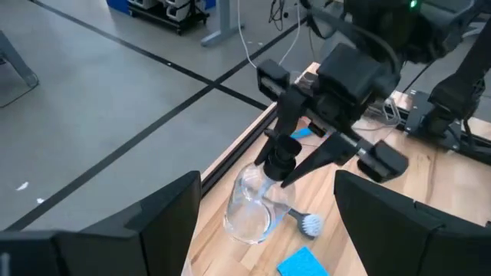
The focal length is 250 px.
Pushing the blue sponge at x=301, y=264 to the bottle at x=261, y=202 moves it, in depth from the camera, closer
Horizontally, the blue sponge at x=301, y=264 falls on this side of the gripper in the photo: right
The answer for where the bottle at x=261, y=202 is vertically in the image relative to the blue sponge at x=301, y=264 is up.
